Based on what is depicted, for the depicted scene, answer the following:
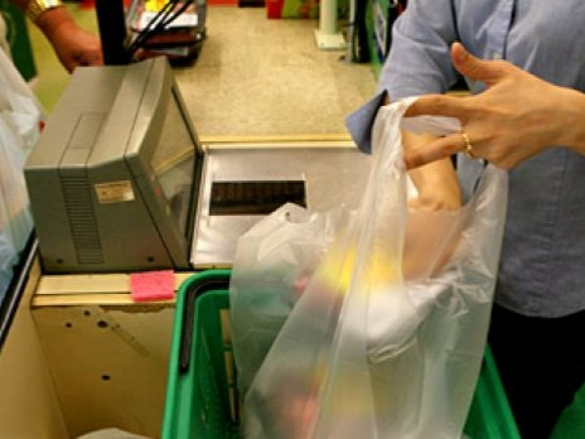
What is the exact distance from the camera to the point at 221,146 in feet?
4.41

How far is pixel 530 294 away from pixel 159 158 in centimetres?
59

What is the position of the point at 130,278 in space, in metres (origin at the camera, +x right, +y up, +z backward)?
(-0.25, -0.09, -1.02)

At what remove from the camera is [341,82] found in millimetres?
1788

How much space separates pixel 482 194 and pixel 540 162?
14 centimetres

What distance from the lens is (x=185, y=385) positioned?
793 mm

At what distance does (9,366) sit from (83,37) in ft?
2.22

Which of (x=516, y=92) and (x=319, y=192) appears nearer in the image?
(x=516, y=92)

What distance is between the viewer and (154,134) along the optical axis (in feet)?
3.23

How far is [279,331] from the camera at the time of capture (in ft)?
2.79

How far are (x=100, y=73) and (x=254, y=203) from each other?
1.16ft

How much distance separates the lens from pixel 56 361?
1.06 metres

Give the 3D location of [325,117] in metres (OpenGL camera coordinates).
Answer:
(0.08, 0.25, -1.60)

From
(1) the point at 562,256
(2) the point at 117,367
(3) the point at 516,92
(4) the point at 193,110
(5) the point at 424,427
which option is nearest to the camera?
(3) the point at 516,92

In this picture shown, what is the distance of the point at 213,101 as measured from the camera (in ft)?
5.52

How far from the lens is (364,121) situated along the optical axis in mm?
809

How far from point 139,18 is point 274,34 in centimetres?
42

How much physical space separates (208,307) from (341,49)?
47.8 inches

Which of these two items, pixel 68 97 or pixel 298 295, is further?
pixel 68 97

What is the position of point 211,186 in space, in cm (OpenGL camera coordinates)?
(-15, 6, -123)

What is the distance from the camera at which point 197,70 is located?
6.06 ft

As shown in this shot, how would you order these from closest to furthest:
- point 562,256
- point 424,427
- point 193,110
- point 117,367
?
point 424,427
point 562,256
point 117,367
point 193,110

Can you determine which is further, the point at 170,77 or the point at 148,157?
the point at 170,77
